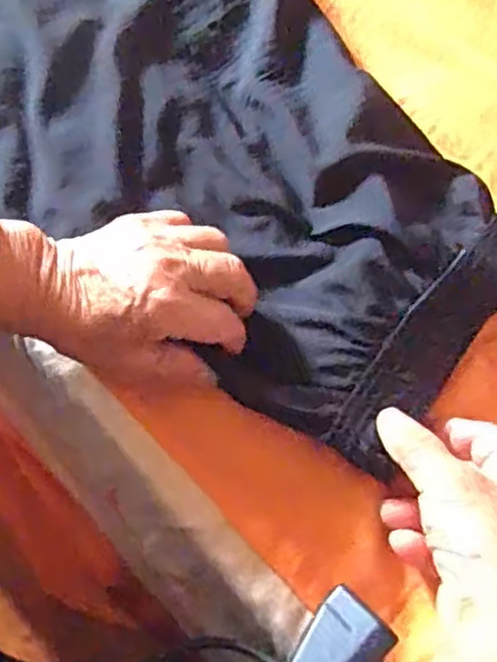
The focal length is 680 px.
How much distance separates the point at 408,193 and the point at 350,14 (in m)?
0.167

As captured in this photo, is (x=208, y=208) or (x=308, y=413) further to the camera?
(x=208, y=208)

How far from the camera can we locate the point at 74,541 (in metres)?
0.619

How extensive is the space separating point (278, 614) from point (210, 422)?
0.327ft

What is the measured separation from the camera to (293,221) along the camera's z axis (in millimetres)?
421

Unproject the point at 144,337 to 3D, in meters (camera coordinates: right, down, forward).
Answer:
(-0.055, 0.002, 0.350)

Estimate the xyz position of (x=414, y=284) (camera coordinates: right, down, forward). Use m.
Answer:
(0.091, -0.028, 0.396)

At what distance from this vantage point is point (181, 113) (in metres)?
0.436

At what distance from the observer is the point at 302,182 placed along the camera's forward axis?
1.392ft

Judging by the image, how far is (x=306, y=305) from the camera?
39.7 centimetres

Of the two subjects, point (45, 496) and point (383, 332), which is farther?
point (45, 496)

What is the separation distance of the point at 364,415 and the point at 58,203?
215mm

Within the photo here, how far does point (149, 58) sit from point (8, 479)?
400 mm

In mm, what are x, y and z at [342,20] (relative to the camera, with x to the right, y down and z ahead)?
(68, -227, 482)

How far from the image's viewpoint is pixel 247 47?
449 mm

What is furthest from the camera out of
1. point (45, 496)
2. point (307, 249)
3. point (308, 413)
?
point (45, 496)

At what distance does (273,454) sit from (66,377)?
0.124 metres

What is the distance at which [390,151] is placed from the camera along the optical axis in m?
0.419

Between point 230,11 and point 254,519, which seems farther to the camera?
point 230,11

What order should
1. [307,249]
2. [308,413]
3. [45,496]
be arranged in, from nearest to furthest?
1. [308,413]
2. [307,249]
3. [45,496]

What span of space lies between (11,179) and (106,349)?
14.3cm

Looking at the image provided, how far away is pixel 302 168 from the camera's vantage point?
426 millimetres

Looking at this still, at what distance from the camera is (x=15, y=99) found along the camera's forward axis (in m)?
0.422
